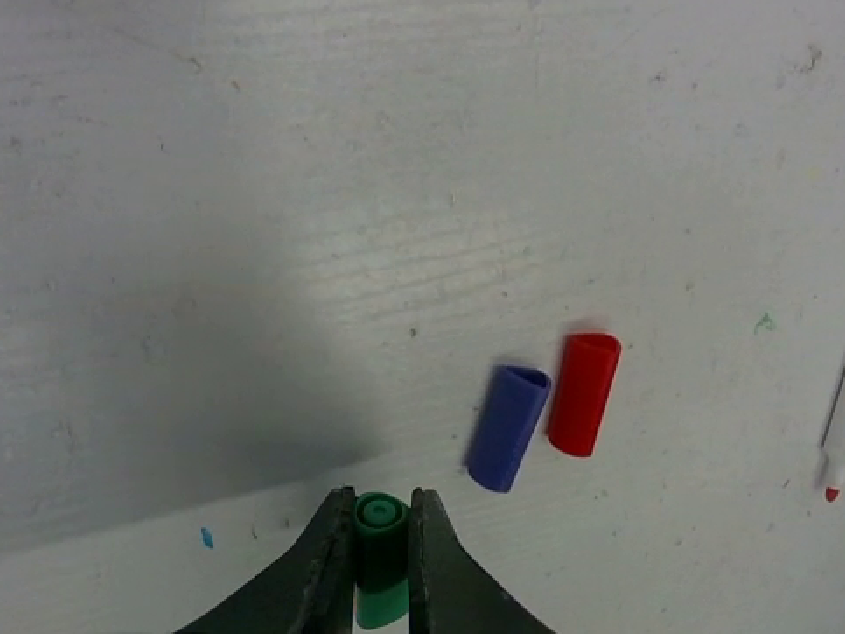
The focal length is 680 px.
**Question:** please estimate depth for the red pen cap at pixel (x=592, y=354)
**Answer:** I'd estimate 16.3 cm.

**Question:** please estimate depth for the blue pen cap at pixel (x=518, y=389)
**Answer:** I'd estimate 15.9 cm.

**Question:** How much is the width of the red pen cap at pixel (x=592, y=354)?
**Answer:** Around 1.3 cm, I'd say.

